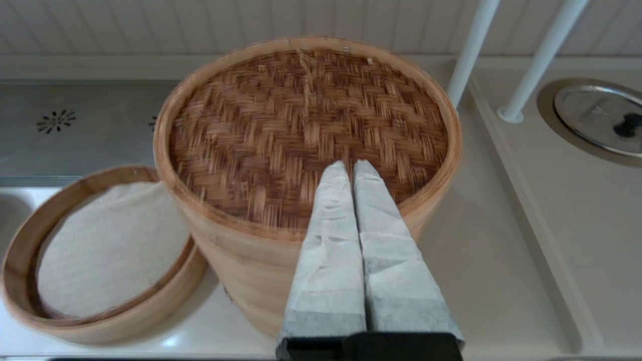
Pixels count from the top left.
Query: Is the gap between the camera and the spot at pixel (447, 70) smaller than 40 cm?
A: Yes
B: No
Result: B
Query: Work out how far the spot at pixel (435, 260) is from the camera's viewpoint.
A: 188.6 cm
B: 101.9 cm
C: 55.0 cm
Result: C
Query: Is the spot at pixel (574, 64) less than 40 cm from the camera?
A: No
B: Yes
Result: A
